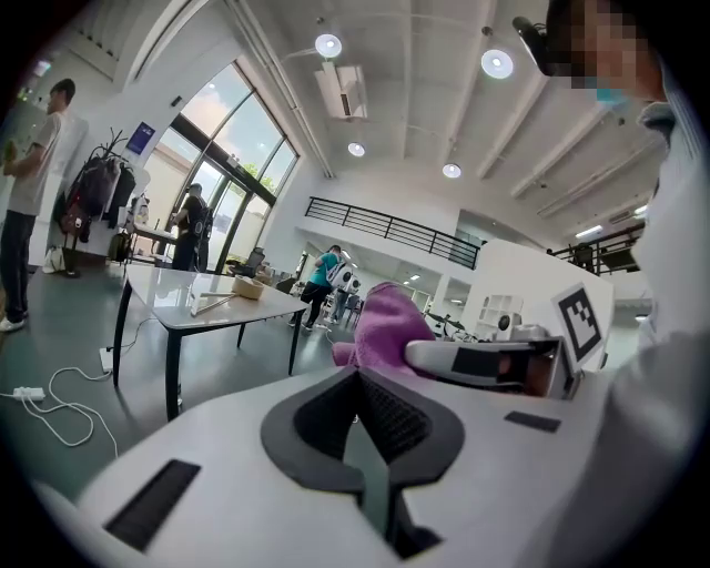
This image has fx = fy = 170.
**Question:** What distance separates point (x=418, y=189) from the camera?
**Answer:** About 537.4 centimetres.

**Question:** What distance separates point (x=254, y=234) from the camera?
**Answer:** About 458.8 centimetres.

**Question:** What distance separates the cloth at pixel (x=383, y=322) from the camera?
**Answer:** About 15.0 centimetres.

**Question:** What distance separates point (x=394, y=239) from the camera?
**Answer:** About 541.8 centimetres.

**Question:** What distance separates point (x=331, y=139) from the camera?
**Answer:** About 521.5 centimetres.

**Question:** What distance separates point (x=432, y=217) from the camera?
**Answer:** About 523.9 centimetres.

